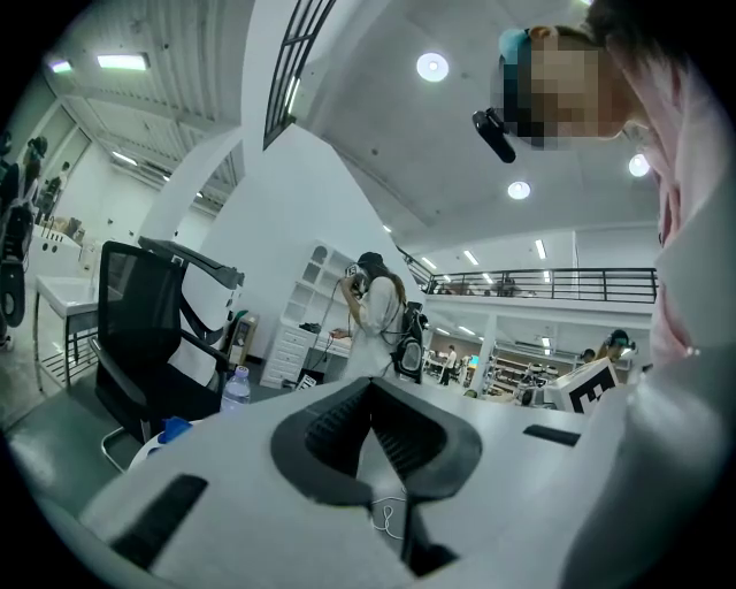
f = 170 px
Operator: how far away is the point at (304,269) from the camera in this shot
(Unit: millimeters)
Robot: 2114 mm
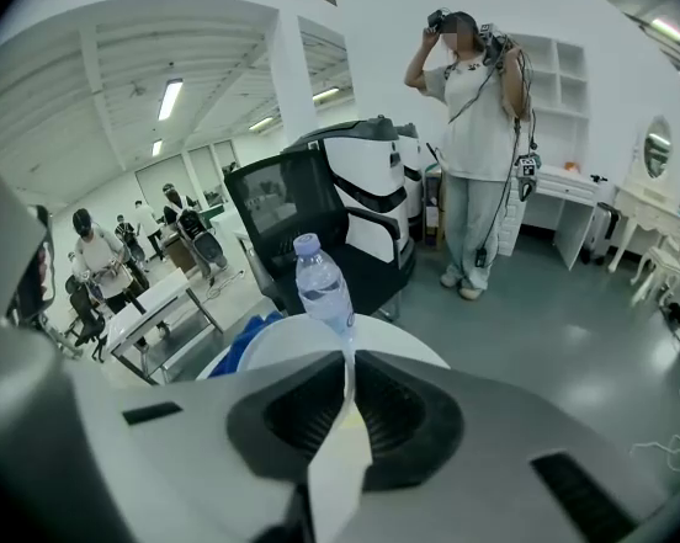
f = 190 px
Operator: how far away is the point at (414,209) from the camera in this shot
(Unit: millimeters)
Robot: 1515 mm
